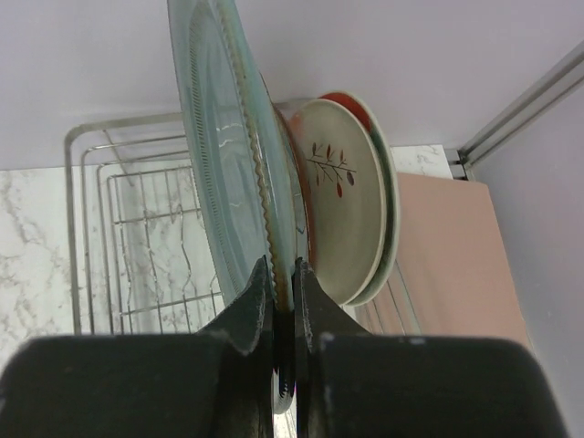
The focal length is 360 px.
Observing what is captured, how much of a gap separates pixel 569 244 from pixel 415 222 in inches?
7.59

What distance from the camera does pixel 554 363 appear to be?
1.601 ft

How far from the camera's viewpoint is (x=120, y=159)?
1.481 feet

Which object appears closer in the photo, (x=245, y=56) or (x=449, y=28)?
(x=245, y=56)

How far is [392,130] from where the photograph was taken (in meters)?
0.517

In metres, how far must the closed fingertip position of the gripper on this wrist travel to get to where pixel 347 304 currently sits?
0.208

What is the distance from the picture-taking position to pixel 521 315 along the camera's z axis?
486 mm

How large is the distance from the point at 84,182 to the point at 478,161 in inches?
23.33

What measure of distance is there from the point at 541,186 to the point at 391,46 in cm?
30.4

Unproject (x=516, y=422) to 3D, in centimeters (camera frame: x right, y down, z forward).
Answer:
(1.9, 1.7, 3.0)

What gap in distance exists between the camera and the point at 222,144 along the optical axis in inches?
7.23

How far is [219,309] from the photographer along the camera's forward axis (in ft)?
1.414

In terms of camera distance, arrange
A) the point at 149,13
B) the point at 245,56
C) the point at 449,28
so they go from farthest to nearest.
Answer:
the point at 449,28 > the point at 149,13 > the point at 245,56

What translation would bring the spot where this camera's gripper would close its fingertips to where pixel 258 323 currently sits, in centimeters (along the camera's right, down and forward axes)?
(-0.5, 0.3, -6.6)

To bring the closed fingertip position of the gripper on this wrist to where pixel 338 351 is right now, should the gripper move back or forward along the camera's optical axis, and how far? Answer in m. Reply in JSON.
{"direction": "back", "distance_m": 0.115}

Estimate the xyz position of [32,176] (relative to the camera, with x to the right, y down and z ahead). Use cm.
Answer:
(-32.8, -5.5, 44.8)

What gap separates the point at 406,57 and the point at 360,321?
12.18 inches

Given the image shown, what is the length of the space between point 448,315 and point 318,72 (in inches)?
13.51

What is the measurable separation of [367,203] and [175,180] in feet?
0.924

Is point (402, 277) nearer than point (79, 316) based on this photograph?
No

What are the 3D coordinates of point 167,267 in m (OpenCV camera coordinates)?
(-0.151, 0.059, 0.437)

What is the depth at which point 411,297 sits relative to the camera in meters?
0.462

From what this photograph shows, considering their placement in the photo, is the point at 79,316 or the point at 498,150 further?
the point at 498,150

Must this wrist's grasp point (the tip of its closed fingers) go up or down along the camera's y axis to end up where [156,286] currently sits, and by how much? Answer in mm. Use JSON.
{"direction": "down", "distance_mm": 59}

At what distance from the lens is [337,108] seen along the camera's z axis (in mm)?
326

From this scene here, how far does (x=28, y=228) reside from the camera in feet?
1.398

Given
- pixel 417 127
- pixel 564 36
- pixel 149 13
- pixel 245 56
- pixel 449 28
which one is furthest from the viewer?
pixel 417 127
